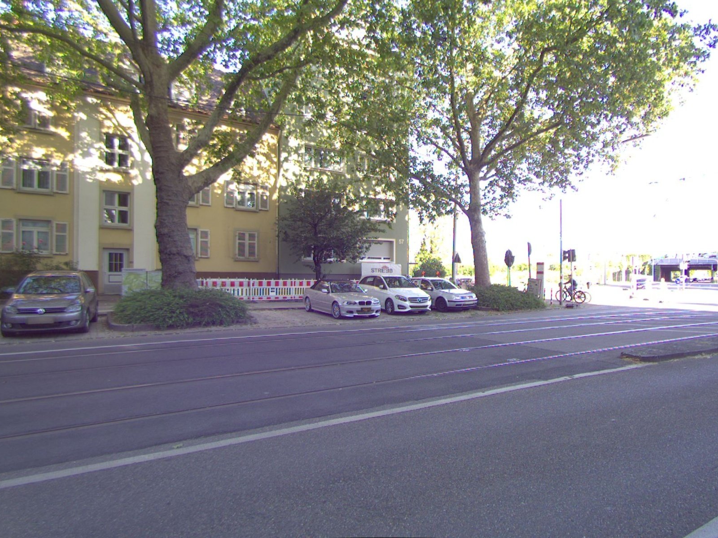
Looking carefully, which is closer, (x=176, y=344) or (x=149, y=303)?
(x=176, y=344)

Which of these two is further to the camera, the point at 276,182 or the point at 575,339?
the point at 276,182

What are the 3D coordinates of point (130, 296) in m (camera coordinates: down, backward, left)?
(0.80, -14.07, 6.99)

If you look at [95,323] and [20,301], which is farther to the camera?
[95,323]

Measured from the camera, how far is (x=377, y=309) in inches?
637

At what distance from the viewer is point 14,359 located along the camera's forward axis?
24.6ft

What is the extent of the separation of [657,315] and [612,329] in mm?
5414

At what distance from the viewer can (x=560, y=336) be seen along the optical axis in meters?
9.69

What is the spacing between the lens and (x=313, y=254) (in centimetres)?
2956

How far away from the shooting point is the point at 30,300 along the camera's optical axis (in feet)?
37.0

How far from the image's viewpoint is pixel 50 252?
22.8 metres

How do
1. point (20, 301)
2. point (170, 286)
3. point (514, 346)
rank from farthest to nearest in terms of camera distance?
point (170, 286) → point (20, 301) → point (514, 346)

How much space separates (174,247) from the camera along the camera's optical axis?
14396 millimetres

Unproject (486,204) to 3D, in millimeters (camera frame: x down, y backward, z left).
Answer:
(-3715, -26119, -7665)

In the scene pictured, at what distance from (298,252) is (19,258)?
12999 millimetres

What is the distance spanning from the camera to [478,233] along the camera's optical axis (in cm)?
2226

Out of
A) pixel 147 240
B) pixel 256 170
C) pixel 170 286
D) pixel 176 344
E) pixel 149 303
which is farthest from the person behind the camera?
pixel 256 170

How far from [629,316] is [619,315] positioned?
33 cm

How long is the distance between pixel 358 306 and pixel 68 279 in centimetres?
877

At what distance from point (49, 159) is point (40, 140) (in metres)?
0.92

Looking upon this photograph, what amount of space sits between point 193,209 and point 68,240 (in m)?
6.15

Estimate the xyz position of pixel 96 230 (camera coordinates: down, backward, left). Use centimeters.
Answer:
(-190, -2367, 1344)

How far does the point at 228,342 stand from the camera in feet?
29.9
